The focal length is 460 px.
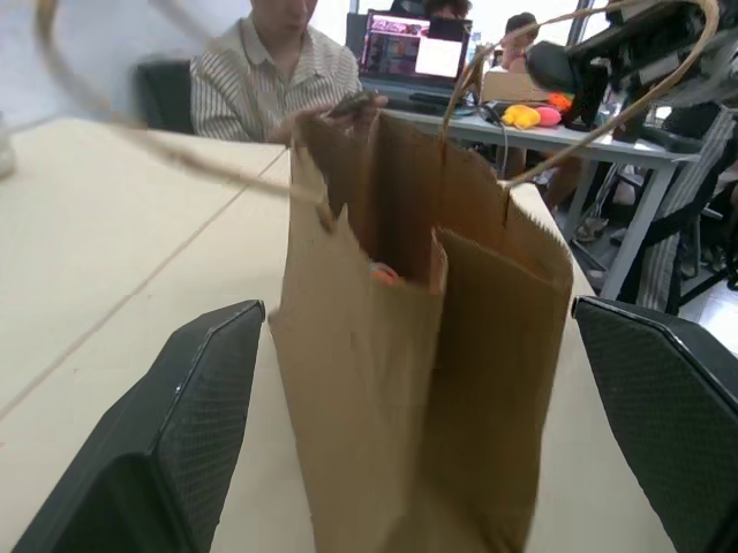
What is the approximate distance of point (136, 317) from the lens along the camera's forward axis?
34.8 centimetres

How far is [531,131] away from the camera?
1.153 meters

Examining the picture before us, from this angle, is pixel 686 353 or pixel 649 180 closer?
pixel 686 353

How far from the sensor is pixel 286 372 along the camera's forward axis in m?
0.277

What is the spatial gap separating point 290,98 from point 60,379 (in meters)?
0.859

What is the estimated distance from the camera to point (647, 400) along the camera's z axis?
0.250 ft

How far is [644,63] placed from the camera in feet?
0.859

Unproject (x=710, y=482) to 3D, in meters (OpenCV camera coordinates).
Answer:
(0.048, 0.028, 0.063)

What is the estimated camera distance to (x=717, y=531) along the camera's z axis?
2.51 inches

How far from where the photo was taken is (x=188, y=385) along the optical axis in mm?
64

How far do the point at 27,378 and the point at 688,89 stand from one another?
0.429m

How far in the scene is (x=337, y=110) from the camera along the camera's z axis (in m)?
0.868

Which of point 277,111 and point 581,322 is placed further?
point 277,111

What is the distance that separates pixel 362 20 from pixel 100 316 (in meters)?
1.283

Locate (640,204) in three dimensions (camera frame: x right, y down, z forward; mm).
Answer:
(730, -202, 1207)

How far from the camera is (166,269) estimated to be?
418mm

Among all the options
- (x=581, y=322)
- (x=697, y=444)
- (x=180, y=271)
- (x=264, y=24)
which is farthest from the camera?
(x=264, y=24)

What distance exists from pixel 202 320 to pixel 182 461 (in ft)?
0.091

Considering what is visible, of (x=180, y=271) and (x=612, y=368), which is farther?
(x=180, y=271)

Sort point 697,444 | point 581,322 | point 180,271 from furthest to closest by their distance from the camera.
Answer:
point 180,271, point 581,322, point 697,444

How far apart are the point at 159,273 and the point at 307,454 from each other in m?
0.255

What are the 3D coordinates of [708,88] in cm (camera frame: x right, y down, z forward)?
(19.5, -11.0, 25.7)

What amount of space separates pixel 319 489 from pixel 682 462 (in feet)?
0.567
